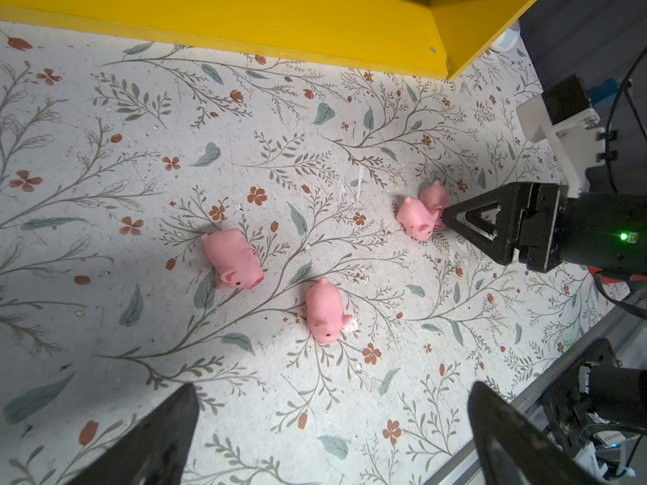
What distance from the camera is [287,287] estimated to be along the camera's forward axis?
23.2 cm

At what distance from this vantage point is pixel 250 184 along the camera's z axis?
0.242 m

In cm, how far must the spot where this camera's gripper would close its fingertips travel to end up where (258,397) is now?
13.4

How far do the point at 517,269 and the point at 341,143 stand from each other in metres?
0.295

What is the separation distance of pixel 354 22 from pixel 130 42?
0.246 meters

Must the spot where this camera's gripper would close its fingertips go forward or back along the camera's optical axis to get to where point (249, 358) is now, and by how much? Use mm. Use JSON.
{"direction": "forward", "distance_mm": 114}

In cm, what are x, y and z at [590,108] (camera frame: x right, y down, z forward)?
(21.1, -9.9, 20.6)

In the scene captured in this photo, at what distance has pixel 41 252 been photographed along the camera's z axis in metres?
0.175

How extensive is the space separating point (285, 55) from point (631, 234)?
33.2cm

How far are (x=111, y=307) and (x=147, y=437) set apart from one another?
0.475 ft

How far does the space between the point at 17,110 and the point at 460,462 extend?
444 mm

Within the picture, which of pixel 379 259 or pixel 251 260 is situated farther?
pixel 379 259

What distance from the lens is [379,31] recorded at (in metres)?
0.353

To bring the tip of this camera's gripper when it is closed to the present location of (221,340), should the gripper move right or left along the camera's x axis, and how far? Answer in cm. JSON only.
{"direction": "left", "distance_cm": 7.7}

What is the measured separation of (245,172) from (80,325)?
0.493 feet

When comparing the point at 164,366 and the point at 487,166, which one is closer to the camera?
the point at 164,366

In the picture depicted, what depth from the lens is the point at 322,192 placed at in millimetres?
270

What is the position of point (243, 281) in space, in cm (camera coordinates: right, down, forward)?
(-5.6, 2.6, 19.6)

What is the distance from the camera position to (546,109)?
22.1cm

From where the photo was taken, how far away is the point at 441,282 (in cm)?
30.6

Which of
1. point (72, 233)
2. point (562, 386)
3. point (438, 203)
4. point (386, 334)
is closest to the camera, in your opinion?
point (72, 233)

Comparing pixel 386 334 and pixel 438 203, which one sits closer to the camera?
pixel 386 334

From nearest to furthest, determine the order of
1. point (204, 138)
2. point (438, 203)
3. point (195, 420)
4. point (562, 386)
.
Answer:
point (195, 420) < point (204, 138) < point (438, 203) < point (562, 386)

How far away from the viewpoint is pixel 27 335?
164 millimetres

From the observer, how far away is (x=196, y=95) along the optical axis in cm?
24.1

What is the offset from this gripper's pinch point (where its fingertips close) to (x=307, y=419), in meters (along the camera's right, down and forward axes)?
(-0.015, 0.078, 0.120)

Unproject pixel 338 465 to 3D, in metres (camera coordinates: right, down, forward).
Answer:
(0.012, 0.165, 0.214)
